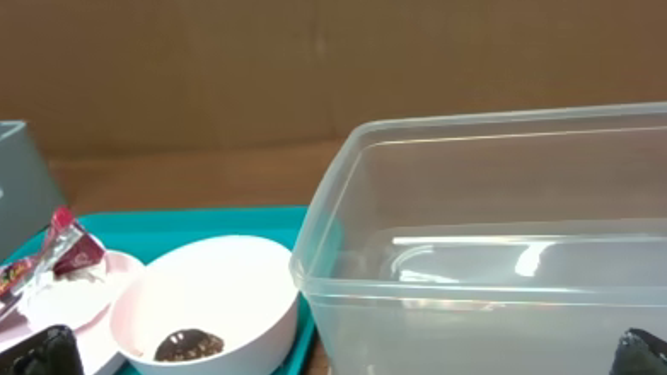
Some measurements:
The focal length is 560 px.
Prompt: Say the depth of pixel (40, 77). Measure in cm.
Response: 69.5

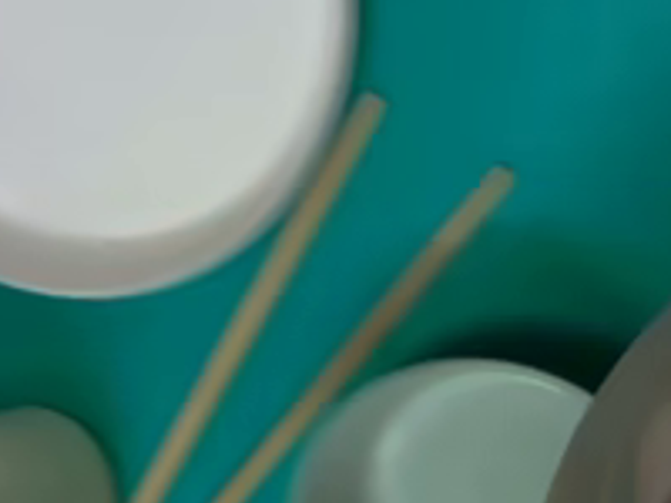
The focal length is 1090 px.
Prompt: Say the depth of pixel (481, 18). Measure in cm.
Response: 33.4

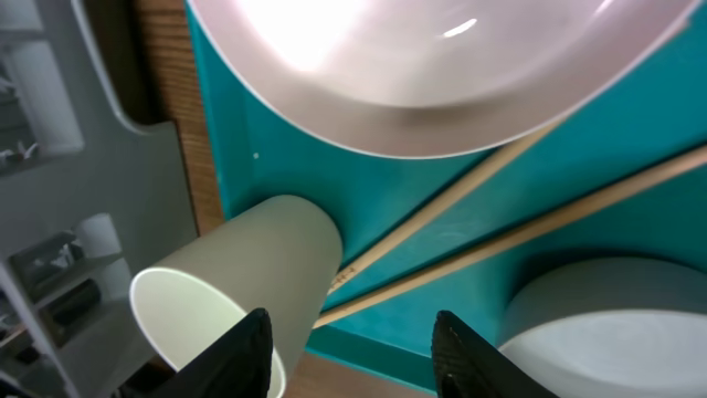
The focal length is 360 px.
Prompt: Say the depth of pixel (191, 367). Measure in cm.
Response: 6.3

